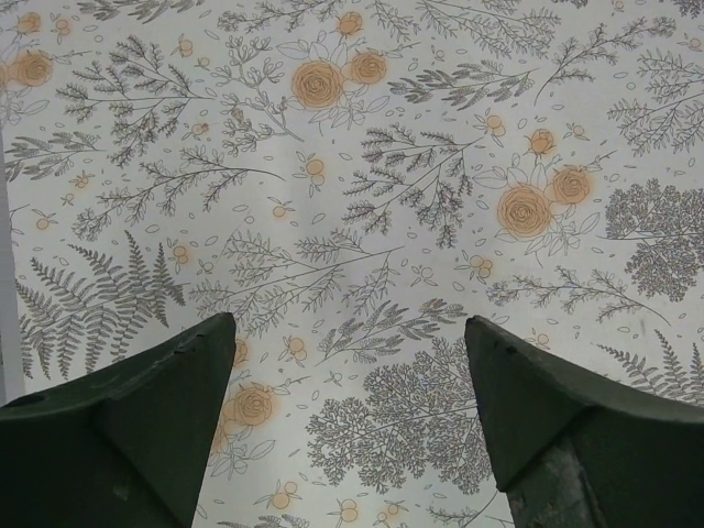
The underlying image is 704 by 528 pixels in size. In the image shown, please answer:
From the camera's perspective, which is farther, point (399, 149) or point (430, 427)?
point (399, 149)

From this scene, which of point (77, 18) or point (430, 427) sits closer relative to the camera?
point (430, 427)

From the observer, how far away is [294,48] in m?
0.33

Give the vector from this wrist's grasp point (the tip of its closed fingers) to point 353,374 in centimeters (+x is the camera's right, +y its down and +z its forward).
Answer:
(0.2, 5.6, 15.3)

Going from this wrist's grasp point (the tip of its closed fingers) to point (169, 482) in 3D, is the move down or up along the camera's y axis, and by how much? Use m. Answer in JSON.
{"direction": "down", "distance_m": 0.029}

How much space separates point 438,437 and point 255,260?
180mm

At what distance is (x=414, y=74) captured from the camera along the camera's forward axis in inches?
12.86

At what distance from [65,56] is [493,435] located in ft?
1.31

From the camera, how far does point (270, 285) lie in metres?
0.31

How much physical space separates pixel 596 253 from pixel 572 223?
0.090 feet

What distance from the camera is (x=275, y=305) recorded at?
12.13 inches

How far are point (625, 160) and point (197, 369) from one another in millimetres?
337

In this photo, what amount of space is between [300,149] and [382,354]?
0.534 ft

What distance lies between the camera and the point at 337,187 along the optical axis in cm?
31.7

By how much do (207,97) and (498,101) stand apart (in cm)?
22.2

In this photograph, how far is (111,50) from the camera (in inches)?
13.04

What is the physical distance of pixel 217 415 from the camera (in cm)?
12.7

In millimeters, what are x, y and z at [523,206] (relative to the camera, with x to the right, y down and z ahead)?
(125, -45, 315)

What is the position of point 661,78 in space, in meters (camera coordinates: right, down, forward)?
(0.236, -0.145, 0.325)

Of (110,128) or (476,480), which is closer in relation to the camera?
(476,480)

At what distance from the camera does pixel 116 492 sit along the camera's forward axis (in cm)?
7.5

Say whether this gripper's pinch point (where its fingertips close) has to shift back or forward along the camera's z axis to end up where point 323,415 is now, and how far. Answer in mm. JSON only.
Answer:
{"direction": "forward", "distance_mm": 150}

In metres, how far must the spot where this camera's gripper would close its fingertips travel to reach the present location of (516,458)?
0.07

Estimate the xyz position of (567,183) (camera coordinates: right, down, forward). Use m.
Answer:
(0.158, -0.063, 0.316)

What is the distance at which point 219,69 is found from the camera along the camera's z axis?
1.078ft
